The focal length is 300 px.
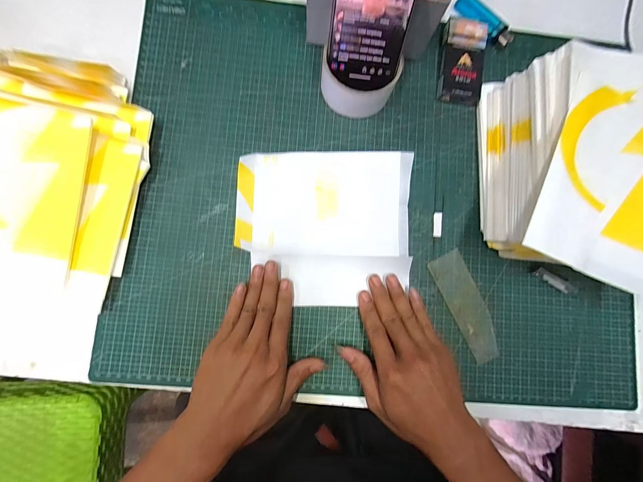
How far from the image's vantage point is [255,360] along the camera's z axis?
0.277 metres

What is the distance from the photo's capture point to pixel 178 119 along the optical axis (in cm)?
33.8

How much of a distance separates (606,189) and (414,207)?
171 mm

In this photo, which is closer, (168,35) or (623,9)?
(168,35)

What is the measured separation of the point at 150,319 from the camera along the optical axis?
31.3cm

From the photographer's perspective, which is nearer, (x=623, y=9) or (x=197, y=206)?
(x=197, y=206)

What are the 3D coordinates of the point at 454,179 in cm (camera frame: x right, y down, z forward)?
(15.7, -7.3, 35.4)

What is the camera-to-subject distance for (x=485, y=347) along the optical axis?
0.333m

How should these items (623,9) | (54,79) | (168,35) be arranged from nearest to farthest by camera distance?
(54,79), (168,35), (623,9)

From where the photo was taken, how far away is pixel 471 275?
34.1cm

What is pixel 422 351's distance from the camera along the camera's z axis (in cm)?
28.9

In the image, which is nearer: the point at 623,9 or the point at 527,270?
the point at 527,270

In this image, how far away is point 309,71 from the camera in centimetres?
35.6

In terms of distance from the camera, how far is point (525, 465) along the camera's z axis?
3.168 feet

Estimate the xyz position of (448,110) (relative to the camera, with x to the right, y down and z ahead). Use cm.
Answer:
(15.4, -15.9, 36.2)

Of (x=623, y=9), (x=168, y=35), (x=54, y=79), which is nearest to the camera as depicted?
(x=54, y=79)

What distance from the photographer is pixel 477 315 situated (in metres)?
0.335

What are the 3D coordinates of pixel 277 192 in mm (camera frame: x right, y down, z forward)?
(-48, -53, 327)

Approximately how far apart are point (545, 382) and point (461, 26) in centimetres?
42.6

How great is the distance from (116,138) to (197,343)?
0.225m

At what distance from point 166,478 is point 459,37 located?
1.754 ft

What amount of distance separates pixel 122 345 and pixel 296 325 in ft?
0.590

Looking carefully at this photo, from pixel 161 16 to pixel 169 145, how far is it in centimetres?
15.7
